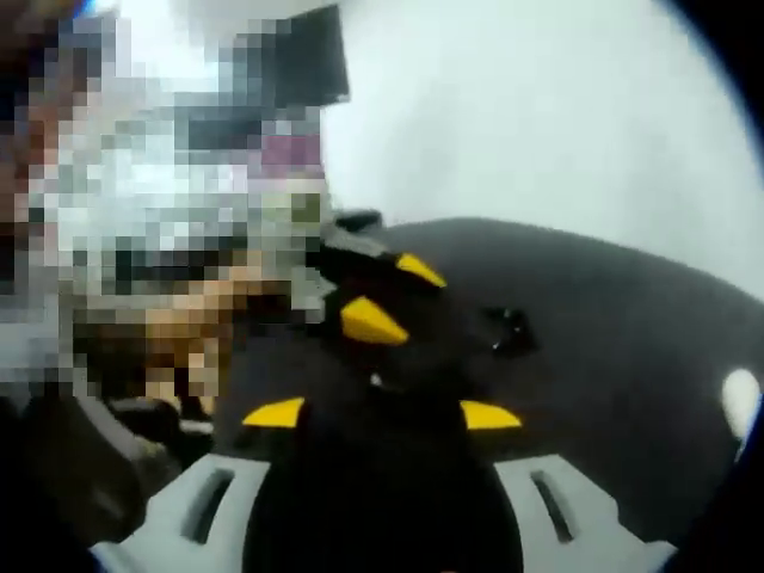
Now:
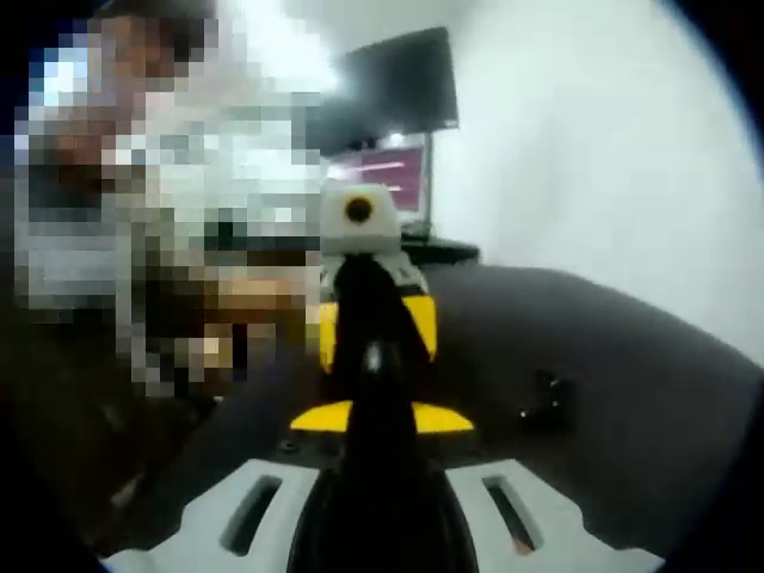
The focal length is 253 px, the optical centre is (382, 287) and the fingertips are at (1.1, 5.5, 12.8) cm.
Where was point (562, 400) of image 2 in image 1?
[522, 325]
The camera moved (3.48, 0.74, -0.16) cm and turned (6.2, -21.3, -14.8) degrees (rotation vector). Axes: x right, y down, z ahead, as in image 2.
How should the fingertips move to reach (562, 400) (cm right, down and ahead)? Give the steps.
In image 1: (522, 325)
Lens distortion: too large to triangulate
Estimated depth ≈ 12.9 cm
Right of the camera ≈ 12.4 cm
Down from the camera ≈ 7.8 cm
From the fingertips = (right, down, depth) - fingertips = (12.4, 7.8, 12.9) - (1.1, 5.5, 12.8) = (11.3, 2.3, 0.1) cm
Would the fingertips close on that exact spot? no
